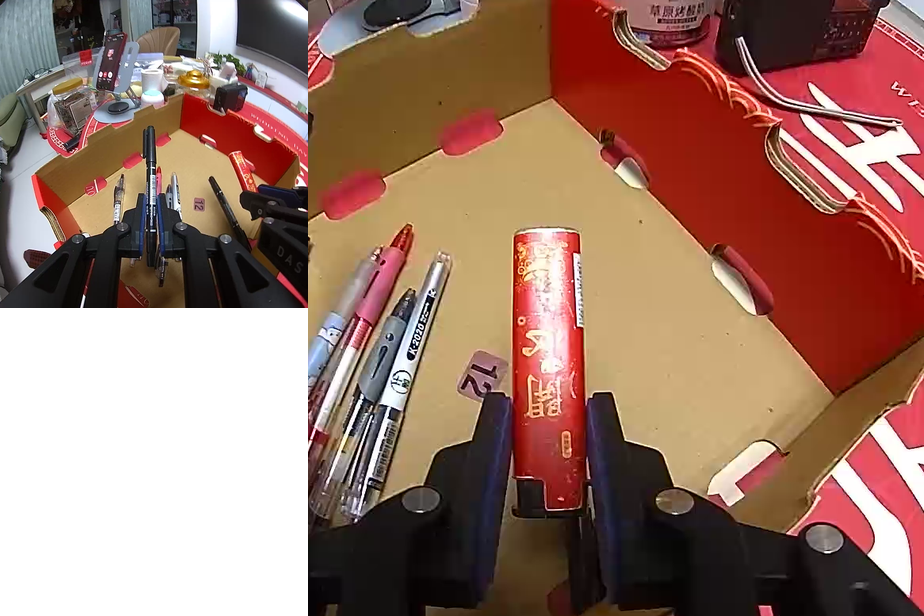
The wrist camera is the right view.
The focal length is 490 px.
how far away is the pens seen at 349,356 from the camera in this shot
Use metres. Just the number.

0.191

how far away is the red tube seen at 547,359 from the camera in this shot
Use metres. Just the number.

0.122

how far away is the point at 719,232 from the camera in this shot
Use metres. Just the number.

0.228

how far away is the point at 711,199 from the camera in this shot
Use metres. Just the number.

0.218

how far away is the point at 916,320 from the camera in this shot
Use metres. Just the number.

0.152

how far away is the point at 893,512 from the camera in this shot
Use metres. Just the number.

0.192

